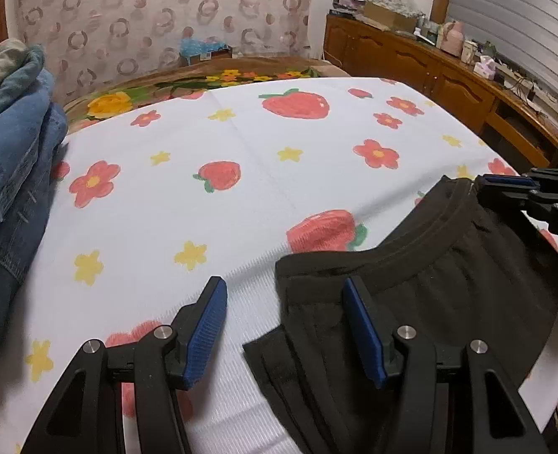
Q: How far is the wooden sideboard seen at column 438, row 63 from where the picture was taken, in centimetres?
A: Close to 96.2 cm.
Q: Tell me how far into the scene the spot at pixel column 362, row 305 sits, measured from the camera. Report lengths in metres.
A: Roughly 0.098 m.
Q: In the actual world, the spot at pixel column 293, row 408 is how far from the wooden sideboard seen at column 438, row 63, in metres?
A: Somewhere around 1.519 m.
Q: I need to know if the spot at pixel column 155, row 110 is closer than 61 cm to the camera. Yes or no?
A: Yes
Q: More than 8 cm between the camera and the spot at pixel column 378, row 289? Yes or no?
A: Yes
